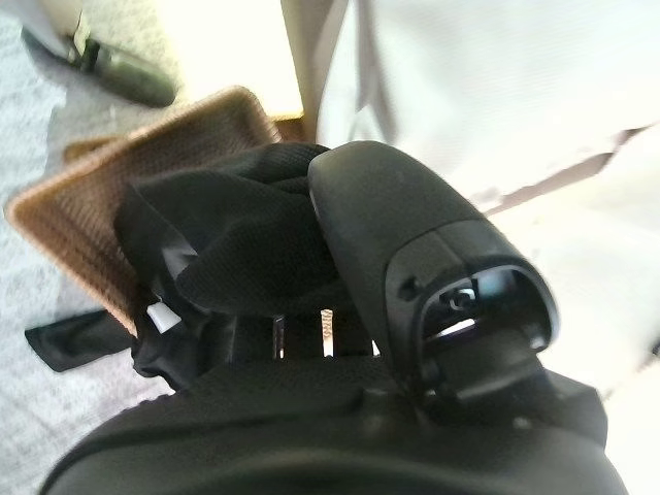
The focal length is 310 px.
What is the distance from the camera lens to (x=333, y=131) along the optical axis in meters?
0.528

